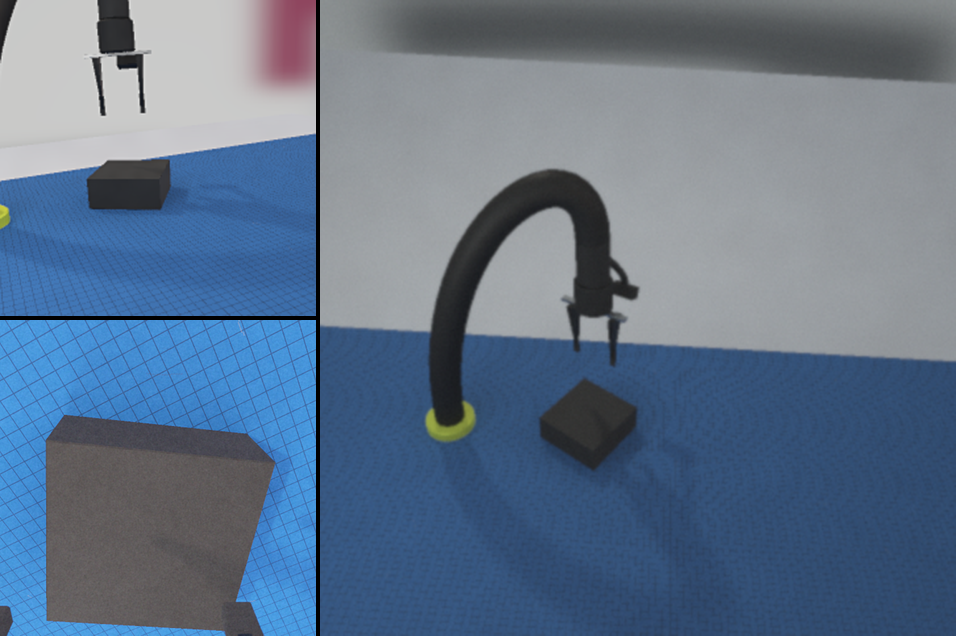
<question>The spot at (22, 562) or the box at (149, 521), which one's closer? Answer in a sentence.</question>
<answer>Comparing the box at (149, 521) and the spot at (22, 562), the smaller distance from the camera belongs to the box at (149, 521).</answer>
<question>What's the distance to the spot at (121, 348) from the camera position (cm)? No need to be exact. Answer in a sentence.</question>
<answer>The camera is separated from the spot at (121, 348) by 22 cm.</answer>
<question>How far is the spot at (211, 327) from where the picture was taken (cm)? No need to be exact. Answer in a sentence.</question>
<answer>From the viewpoint of this photo, the spot at (211, 327) is 22 cm away.</answer>
